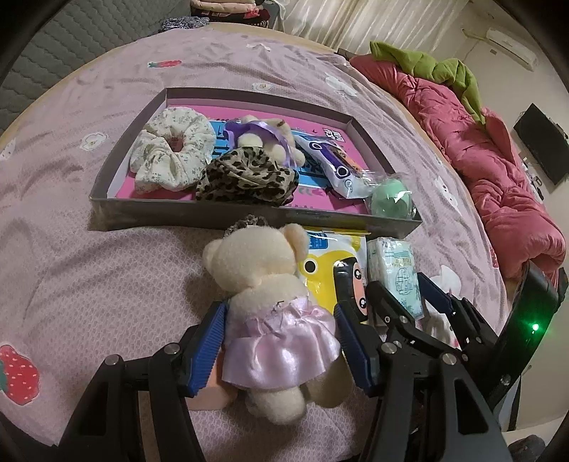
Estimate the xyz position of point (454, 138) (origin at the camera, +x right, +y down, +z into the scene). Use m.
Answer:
(0.638, -0.406, 0.540)

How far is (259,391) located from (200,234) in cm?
11.3

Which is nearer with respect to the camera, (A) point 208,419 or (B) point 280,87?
(A) point 208,419

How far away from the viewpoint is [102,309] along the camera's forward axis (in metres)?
0.108

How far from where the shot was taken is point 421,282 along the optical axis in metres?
0.188

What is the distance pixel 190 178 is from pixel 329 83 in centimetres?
48.4

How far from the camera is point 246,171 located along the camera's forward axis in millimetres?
111

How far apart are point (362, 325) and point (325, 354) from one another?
22mm

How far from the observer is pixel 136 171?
0.504 feet

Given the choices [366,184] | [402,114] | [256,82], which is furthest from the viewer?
[402,114]

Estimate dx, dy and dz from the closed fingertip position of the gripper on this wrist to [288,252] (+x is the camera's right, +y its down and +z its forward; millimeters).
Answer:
(4, -33, -15)

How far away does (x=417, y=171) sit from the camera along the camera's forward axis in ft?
1.110

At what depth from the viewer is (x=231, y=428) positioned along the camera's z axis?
0.102 metres

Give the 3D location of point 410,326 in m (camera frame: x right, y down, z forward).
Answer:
(0.090, 0.054, 0.127)

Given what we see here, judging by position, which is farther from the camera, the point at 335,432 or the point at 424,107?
the point at 424,107

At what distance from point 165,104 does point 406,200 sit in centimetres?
33.6

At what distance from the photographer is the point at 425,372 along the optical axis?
0.061 m

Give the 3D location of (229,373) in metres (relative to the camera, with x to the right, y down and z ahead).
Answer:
(-0.024, 0.058, 0.086)

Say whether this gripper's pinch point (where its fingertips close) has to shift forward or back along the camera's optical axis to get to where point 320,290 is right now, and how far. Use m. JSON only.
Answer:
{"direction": "forward", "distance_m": 0.024}

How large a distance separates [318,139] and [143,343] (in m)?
0.272

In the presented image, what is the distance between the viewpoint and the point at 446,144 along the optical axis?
22.07 inches

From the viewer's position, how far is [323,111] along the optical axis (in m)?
0.297

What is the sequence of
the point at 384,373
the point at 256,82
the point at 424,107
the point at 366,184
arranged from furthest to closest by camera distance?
the point at 424,107, the point at 256,82, the point at 366,184, the point at 384,373

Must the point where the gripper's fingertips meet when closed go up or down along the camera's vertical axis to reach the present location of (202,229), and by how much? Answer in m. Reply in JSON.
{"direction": "up", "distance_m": 0.049}

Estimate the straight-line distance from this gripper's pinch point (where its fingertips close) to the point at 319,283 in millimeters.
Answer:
39

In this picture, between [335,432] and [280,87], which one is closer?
[335,432]

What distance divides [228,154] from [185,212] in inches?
2.02
